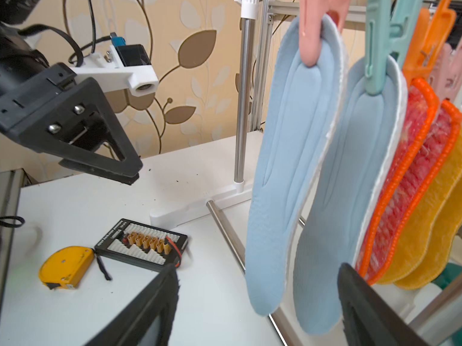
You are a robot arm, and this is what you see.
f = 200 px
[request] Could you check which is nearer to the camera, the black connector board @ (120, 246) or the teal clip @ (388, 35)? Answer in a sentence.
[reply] Of the teal clip @ (388, 35) and the black connector board @ (120, 246), the one nearer the lens is the teal clip.
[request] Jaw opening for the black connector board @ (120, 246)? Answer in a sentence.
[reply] To fit around the black connector board @ (120, 246), the fingers should spread 73 mm.
